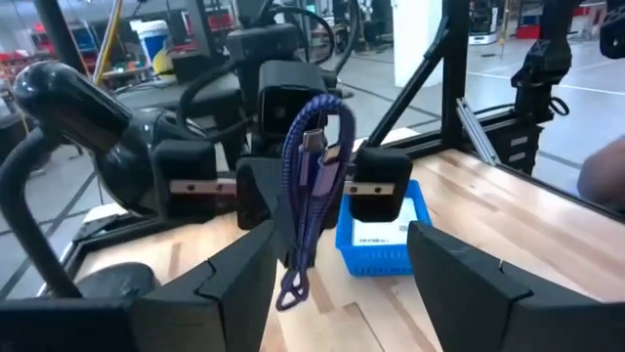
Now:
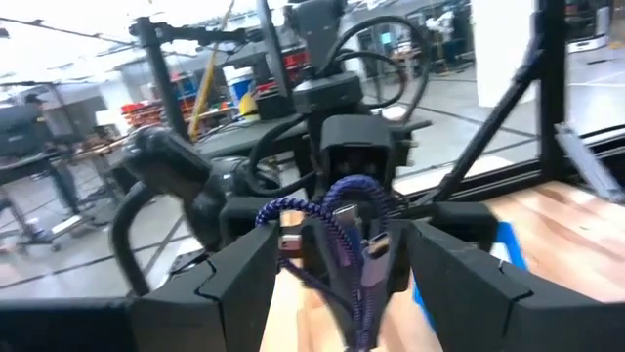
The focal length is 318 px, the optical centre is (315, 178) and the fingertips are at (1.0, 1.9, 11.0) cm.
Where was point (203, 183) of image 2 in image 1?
[120, 133]
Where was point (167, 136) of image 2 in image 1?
[75, 76]
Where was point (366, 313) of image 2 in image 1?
[309, 229]
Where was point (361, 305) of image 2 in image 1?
[306, 221]
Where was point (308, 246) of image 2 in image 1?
[244, 187]
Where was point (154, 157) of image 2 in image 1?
[58, 99]
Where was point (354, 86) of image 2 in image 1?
[289, 36]
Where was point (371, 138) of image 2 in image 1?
[307, 82]
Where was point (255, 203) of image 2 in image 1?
[189, 145]
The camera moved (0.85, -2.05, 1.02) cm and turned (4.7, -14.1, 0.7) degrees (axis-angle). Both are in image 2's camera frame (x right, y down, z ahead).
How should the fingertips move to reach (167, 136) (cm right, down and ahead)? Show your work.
Match in image 1: (75, 76)
Lens distortion: small, but there's too little parallax to triangulate reliably
Depth by eye ≈ 31.6 cm
Right of the camera ≈ -14.8 cm
Down from the camera ≈ -4.3 cm
From the fingertips = (right, down, depth) - fingertips = (-14.8, -4.3, 31.6) - (1.0, 1.9, 11.0) = (-15.8, -6.2, 20.6) cm
Between the fingers? no
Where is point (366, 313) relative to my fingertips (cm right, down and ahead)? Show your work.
Match in image 1: (309, 229)
Lens distortion: small
With the camera's turn undone = (309, 229) rotated by (-4.7, 14.1, -0.7) degrees = (390, 258)
Disparity in y = 258 - 313 = -55 px
Pixels from centre = 258 - 178 = 80 px
Depth = (focal length · move down - pixels from centre · move ahead) / disparity = (318 · (-2.05) - 80 · 1.02) / (-55) = (-651.9 - 81.6) / (-55) = -733.5 / (-55) = 13.3 cm
Right of the camera = (x - centre x) · depth / focal length = (366 - 315) · 13.3 / 318 = 2.1 cm
Down from the camera = (y - centre y) · depth / focal length = (313 - 178) · 13.3 / 318 = 5.6 cm
From the fingertips = (right, down, depth) - fingertips = (2.1, 5.6, 13.3) - (1.0, 1.9, 11.0) = (1.1, 3.7, 2.3) cm
Between the fingers? no
